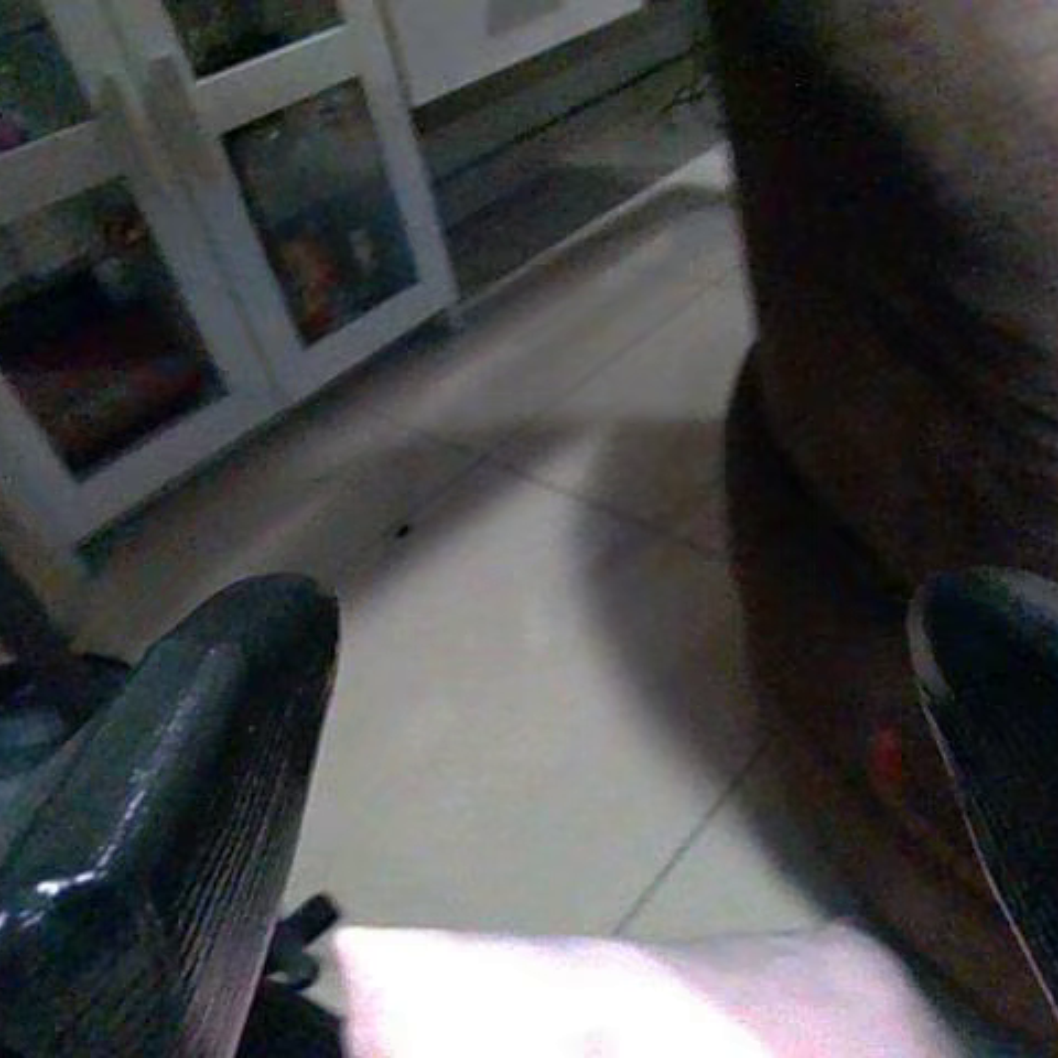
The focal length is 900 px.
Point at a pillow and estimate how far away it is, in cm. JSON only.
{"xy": [428, 992], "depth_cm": 48.6}
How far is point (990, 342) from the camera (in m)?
0.323
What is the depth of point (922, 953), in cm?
61.1
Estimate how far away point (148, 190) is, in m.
1.073
